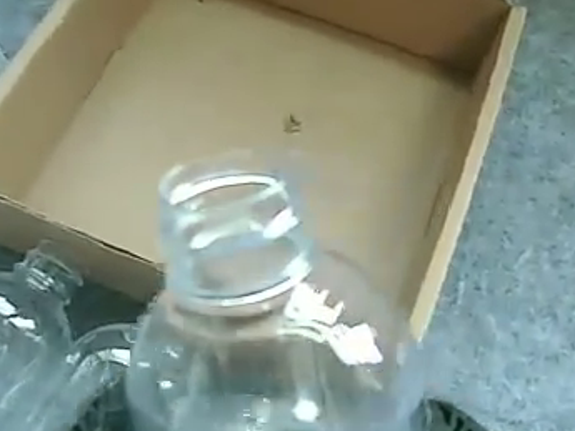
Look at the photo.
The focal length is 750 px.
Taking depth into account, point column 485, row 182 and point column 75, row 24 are 6 inches apart.
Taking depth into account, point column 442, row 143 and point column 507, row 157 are 1 inch apart.
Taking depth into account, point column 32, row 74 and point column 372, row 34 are 6 inches apart.
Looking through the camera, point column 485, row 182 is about 12 inches away.
